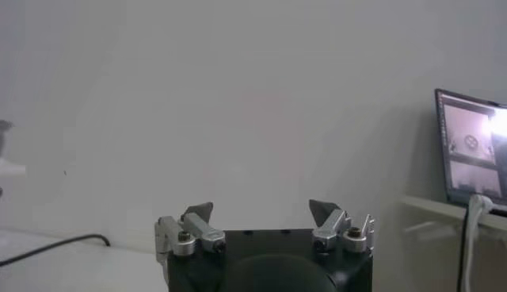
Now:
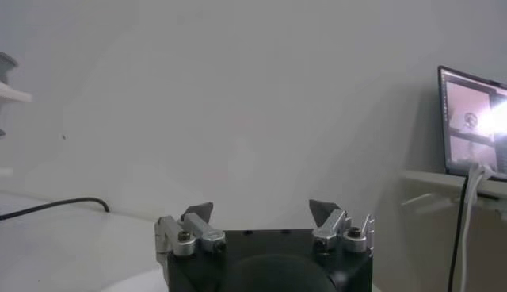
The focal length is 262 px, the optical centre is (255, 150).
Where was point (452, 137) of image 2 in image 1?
[452, 162]
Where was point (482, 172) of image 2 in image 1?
[482, 205]
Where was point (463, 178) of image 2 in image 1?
[463, 210]
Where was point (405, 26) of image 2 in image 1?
[399, 50]
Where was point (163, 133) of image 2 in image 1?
[162, 166]
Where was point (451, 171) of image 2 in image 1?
[452, 198]
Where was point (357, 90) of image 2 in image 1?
[354, 116]
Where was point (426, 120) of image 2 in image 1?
[426, 142]
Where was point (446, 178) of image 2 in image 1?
[447, 208]
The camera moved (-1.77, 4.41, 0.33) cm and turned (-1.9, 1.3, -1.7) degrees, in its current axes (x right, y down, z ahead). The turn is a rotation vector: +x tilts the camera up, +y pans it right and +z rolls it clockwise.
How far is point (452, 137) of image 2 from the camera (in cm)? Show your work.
Match in image 1: (452, 162)
Lens distortion: small
Corrected for the turn = (452, 162) rotated by (1.9, -1.3, 1.7) degrees = (442, 159)
Disparity in y = 159 − 137 = 22 px
Pixels from centre = 159 − 150 = 9 px
Depth = (focal length × move down − pixels from centre × move ahead) ÷ disparity = (262 × 4.41 − 9 × 0.33) ÷ 22 = (1155.42 − 2.97) ÷ 22 = 1152.45 ÷ 22 = 52.4 cm
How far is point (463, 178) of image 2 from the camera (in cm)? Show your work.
Match in image 1: (463, 210)
Lens distortion: small
Corrected for the turn = (463, 210) rotated by (1.9, -1.3, 1.7) degrees = (450, 206)
Disparity in y = 206 − 178 = 28 px
Pixels from centre = 206 − 150 = 56 px
Depth = (focal length × move down − pixels from centre × move ahead) ÷ disparity = (262 × 4.41 − 56 × 0.33) ÷ 28 = (1155.42 − 18.48) ÷ 28 = 1136.94 ÷ 28 = 40.6 cm
